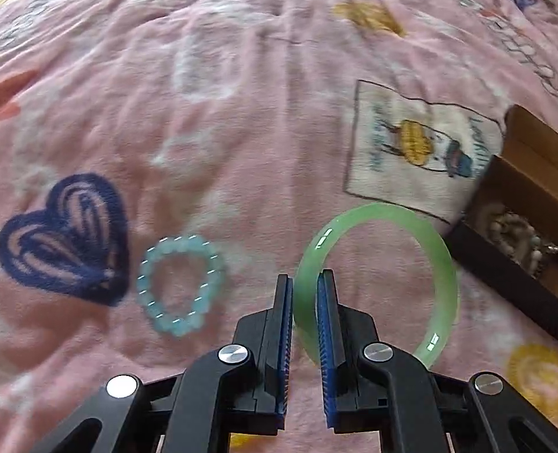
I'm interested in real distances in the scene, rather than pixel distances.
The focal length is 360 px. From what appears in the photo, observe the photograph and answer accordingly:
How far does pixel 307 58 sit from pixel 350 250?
0.259 metres

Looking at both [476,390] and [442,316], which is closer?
[476,390]

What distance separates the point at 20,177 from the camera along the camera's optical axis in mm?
263

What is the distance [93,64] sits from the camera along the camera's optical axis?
1.209 ft

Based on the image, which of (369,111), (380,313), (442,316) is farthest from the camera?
(369,111)

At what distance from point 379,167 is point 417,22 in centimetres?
37.5

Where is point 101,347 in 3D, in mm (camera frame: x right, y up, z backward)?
(-118, -81, -207)

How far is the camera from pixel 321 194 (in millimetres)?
272

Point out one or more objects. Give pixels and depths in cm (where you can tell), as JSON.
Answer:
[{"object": "green bangle", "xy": [440, 266]}, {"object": "pink bed", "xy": [188, 64], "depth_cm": 37.2}, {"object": "pale blue bracelet", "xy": [182, 284]}]

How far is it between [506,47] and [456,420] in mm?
659

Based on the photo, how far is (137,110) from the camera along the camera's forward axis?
318mm

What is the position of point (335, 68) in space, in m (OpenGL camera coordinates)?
(0.065, 0.184, -0.384)

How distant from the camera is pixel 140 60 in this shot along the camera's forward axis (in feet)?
1.234

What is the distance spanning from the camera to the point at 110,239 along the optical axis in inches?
9.71

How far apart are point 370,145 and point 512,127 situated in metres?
0.187

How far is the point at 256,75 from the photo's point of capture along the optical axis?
1.171ft

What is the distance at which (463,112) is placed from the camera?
1.182 feet

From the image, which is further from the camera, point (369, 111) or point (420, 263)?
point (369, 111)
